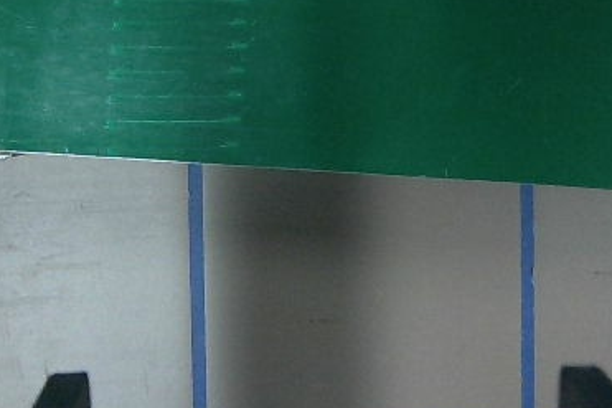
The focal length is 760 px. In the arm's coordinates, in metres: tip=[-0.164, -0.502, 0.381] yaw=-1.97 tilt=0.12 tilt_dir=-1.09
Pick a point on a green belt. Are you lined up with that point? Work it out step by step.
Green belt: pixel (17, 27)
Spot straight below the gripper: (235, 186)
Error right in the picture ≈ -0.134 m
Error up in the picture ≈ 0.106 m
Picture right, in the arm's axes = (cos(yaw), sin(yaw)) = (cos(-1.97), sin(-1.97)) = (-0.389, -0.921)
Picture up, in the arm's axes = (-sin(yaw), cos(yaw)) = (0.921, -0.389)
Move = error right × picture right + error up × picture up = -0.134 × (-0.389, -0.921) + 0.106 × (0.921, -0.389) = (0.150, 0.082) m
Target = tip + move = (-0.164, -0.502) + (0.150, 0.082) = (-0.014, -0.420) m
Length of the move = √(0.150² + 0.082²) = 0.171 m
Lined up (within 0.02 m)? 0.171 ≥ 0.02, so no
